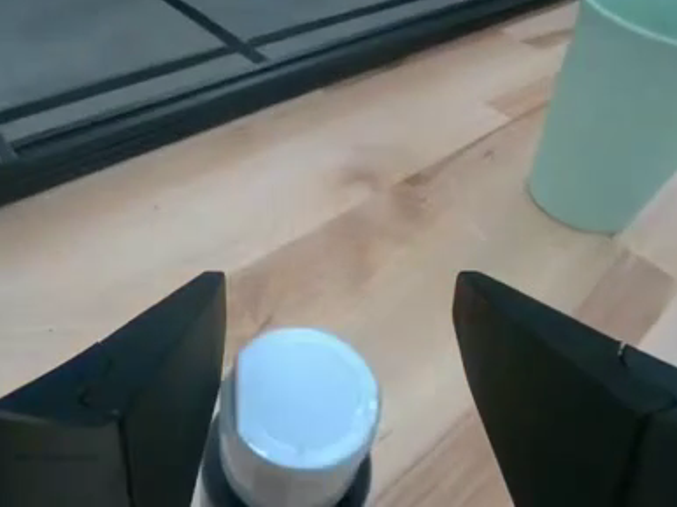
Operator: Before grasping the pale green cup at (646, 97), what lateral and vertical alignment move is needed? Answer in inches. Reply in plain English.
Robot: You'd go 5.2 in to the right and 0.6 in up.
Operator: How far does the pale green cup at (646, 97) lie from the point of view of this shot? Answer in inches. Reply in plain English.
Robot: The depth is 9.2 in.
